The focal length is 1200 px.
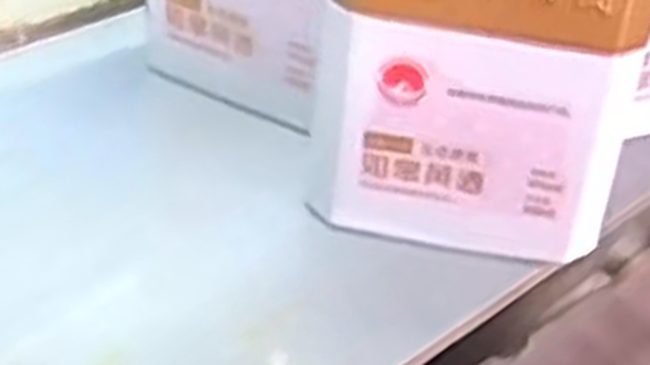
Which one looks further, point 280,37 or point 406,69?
point 280,37

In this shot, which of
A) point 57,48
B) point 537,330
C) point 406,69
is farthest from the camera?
point 537,330

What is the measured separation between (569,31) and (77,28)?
0.250 meters

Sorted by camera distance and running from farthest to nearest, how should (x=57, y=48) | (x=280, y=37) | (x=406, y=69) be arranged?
1. (x=57, y=48)
2. (x=280, y=37)
3. (x=406, y=69)

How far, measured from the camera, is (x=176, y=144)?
18.93 inches

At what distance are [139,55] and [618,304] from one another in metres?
0.272

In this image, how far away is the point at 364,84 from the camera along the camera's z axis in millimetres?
416

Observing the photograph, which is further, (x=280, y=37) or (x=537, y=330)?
(x=537, y=330)

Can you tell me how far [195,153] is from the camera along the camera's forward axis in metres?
0.478

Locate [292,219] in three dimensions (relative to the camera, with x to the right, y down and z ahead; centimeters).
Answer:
(-1.2, 1.4, 45.0)

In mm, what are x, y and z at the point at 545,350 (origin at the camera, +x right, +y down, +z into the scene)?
(107, 82, 582)

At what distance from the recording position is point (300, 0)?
46.7 cm

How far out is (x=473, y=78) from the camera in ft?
1.332

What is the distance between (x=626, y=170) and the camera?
1.662ft

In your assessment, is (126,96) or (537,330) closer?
(126,96)

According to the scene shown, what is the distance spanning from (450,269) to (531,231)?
0.109 ft

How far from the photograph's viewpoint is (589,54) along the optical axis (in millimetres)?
393

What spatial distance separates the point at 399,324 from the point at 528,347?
16.7 cm

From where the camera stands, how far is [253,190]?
0.461 m

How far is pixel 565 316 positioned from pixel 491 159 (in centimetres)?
20.1

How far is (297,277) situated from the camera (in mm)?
428

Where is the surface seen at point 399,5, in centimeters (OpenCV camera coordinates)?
(2.5, -5.9, 39.7)

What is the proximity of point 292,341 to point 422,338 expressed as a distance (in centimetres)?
5.4
